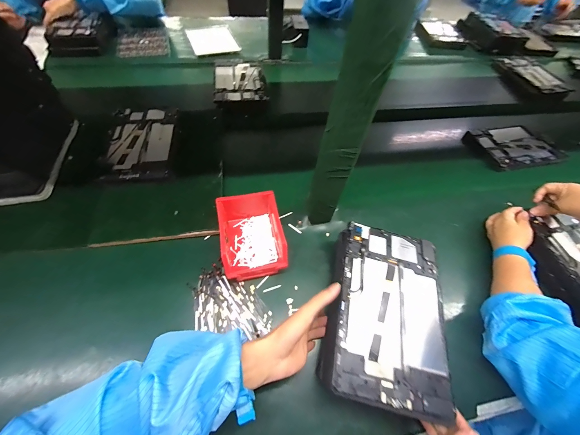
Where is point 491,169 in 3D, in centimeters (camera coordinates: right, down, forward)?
(53.8, -13.0, 64.9)

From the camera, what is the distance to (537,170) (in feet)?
2.094

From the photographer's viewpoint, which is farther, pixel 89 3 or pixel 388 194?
pixel 89 3

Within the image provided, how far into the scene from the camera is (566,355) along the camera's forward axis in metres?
0.306

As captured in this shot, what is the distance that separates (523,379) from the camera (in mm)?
340

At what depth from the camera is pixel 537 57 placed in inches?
42.14

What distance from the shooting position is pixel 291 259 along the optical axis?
47.0 centimetres

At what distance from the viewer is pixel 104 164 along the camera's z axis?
1.706 ft

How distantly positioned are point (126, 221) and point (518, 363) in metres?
0.681

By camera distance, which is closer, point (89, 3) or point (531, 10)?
point (89, 3)

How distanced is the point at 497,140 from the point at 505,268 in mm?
465

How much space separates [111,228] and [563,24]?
7.279 ft

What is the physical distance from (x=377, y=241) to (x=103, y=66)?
103.8 centimetres

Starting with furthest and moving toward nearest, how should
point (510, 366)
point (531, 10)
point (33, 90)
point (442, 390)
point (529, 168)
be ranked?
point (531, 10) → point (529, 168) → point (33, 90) → point (510, 366) → point (442, 390)

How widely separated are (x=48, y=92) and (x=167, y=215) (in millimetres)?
420

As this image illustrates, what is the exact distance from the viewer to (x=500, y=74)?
958 mm

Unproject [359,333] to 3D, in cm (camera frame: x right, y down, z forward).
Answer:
(9.3, 15.4, 32.3)

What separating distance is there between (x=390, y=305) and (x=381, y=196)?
0.977ft

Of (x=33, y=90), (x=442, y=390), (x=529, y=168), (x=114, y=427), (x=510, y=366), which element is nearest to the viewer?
(x=114, y=427)

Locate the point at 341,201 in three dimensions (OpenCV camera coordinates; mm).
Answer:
(113, -35, 536)

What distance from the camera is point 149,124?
59.7 centimetres

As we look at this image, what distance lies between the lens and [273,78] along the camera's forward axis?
91.3 centimetres

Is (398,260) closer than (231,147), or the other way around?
(398,260)
